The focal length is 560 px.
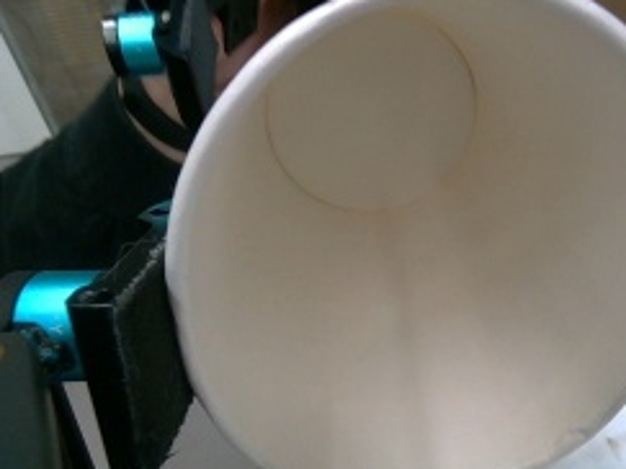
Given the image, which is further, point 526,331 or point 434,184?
point 434,184

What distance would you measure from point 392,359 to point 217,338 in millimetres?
38

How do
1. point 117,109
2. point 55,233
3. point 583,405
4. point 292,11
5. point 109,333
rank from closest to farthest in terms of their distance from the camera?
point 109,333
point 583,405
point 292,11
point 117,109
point 55,233

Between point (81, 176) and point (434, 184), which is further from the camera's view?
point (81, 176)

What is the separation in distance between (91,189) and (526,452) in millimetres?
267

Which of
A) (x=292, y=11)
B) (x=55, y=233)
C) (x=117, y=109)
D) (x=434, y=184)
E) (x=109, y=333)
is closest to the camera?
(x=109, y=333)

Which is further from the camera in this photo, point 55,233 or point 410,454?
point 55,233

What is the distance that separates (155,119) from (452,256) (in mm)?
188

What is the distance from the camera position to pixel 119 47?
14.5 centimetres

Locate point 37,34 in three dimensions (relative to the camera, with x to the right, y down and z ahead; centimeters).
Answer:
(-113.2, -82.8, 249.7)

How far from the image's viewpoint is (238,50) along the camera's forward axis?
0.188m

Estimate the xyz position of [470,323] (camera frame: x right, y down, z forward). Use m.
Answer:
(0.032, 0.018, 0.112)

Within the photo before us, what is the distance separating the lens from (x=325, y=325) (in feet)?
0.361

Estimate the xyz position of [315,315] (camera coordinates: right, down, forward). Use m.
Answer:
(0.001, 0.016, 0.110)

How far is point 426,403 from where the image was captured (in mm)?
103

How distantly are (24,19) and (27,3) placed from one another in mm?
64

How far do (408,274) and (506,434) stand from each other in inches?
1.76

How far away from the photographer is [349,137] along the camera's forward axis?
0.143 m

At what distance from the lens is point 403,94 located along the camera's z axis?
0.134 meters

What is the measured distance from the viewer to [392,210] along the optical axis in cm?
15.1

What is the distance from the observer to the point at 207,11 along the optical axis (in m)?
0.161

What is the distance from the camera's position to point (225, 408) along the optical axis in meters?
0.086

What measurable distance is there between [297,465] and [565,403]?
1.87 inches
